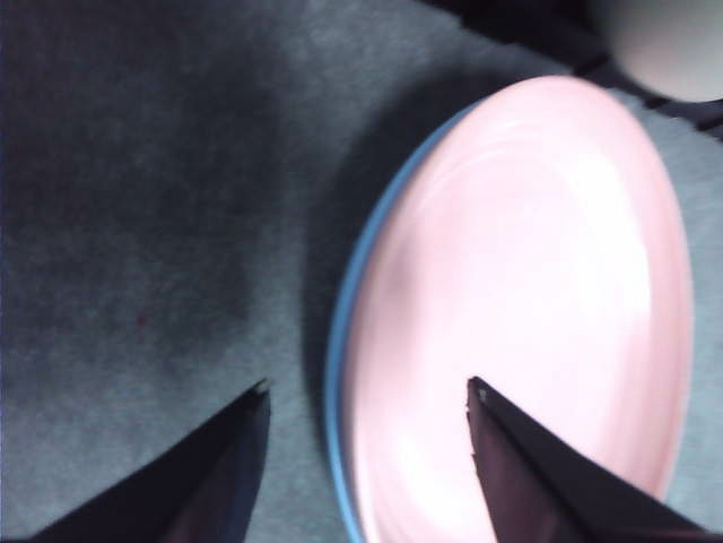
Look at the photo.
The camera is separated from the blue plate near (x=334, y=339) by 5 in.
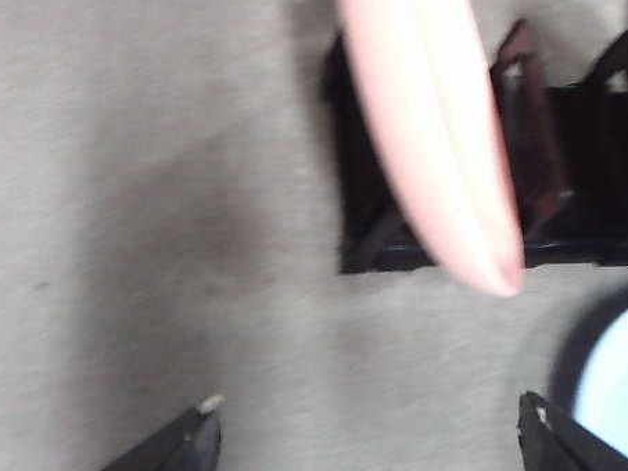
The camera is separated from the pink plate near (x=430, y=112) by 8 in.
